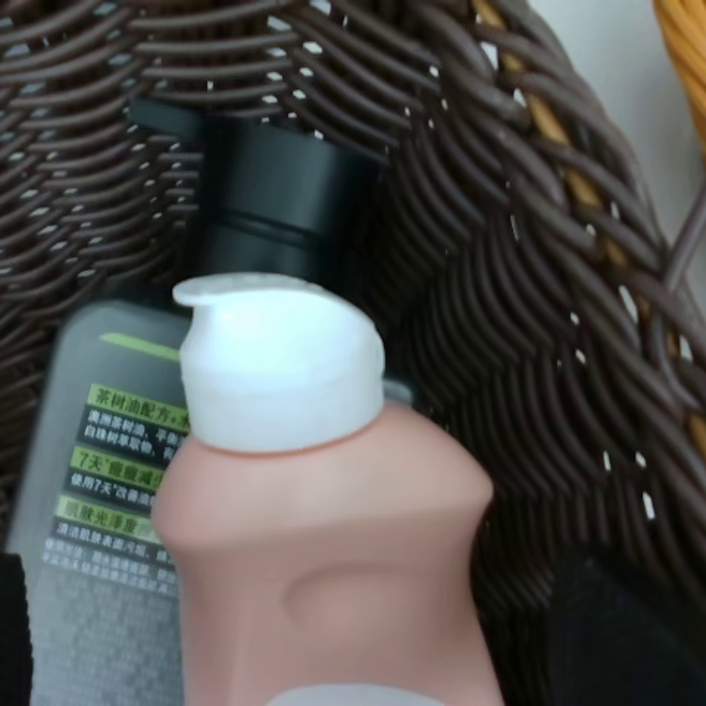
Query: How far does the TCP still need to travel forward to reach the level of the dark green black-capped bottle seen at (116, 487)?
Result: Looks like 1.9 cm.
Query: Could you work out how far sideways the hand must move to line up with the dark green black-capped bottle seen at (116, 487)?
Result: It comes to 2.6 cm to the left.
